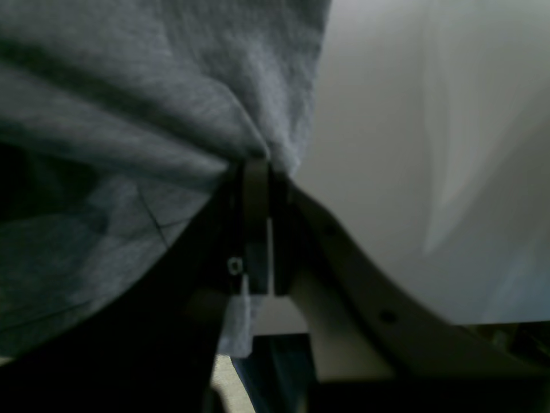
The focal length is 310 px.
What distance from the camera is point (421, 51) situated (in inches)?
8.80

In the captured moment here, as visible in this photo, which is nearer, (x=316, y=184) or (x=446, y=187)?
(x=316, y=184)

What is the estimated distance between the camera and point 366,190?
233 mm

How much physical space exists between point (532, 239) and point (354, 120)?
0.947 feet

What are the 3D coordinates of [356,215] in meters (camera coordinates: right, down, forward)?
(0.060, 0.007, 0.235)

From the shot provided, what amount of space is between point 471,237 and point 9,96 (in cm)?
35.2

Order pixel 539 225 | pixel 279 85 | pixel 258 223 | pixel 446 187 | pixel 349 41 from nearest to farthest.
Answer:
pixel 258 223, pixel 279 85, pixel 349 41, pixel 446 187, pixel 539 225

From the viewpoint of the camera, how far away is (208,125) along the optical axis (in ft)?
0.416

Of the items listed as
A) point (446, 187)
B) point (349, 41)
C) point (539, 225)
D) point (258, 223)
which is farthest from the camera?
point (539, 225)

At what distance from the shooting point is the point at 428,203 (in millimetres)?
267

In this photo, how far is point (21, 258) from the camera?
0.128 metres

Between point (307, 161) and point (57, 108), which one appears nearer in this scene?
point (57, 108)

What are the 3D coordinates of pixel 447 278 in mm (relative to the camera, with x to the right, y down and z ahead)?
(165, 69, 304)

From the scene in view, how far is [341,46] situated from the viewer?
19.3 centimetres

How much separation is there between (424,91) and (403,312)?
0.220 m

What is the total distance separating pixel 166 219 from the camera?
0.146 meters

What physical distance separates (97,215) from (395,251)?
22.3 cm

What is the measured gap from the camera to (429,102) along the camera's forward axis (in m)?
0.240

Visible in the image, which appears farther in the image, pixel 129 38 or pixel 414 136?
pixel 414 136

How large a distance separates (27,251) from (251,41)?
13.1 cm

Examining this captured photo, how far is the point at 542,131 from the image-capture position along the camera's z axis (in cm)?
31.5

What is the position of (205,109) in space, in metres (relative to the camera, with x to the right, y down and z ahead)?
(-0.028, -0.039, 0.126)

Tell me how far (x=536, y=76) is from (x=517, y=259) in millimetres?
189
